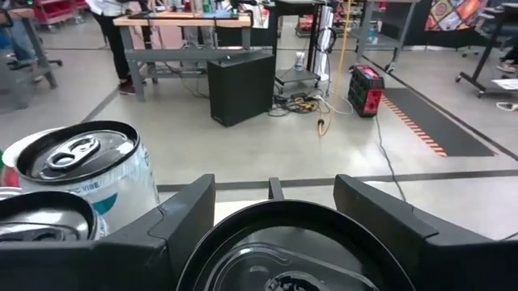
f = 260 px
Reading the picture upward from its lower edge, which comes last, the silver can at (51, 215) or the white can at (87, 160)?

the white can

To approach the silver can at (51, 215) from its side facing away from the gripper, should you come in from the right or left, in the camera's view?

left

